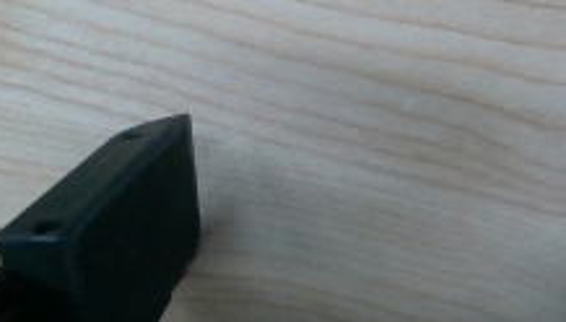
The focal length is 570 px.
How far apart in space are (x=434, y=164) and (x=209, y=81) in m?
0.049

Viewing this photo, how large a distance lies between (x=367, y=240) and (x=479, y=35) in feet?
0.167

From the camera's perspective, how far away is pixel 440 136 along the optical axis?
10.7 cm

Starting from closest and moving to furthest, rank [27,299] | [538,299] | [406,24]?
[27,299] < [538,299] < [406,24]

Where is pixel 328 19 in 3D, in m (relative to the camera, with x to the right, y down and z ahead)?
(0.010, -0.031, 0.122)

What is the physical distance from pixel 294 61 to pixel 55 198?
6.1 centimetres

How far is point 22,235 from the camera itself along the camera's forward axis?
64mm

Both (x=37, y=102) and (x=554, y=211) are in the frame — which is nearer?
(x=554, y=211)

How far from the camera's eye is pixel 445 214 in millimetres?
101

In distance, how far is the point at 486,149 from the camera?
0.104 meters

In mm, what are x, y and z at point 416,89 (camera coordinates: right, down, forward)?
(27, -15, 112)

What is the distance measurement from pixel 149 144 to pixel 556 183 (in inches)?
2.83

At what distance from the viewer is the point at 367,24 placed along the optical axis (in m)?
0.120

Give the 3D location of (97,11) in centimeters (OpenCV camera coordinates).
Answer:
(-4.1, -3.4, 13.1)

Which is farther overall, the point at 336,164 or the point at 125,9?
the point at 125,9

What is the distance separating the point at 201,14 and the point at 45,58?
34mm

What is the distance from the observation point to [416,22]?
119 mm

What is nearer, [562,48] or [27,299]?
[27,299]

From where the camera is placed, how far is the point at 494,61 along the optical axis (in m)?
0.112

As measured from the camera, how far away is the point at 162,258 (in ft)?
0.272

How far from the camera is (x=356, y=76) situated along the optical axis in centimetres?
11.5

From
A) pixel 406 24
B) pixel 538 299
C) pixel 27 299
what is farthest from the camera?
pixel 406 24
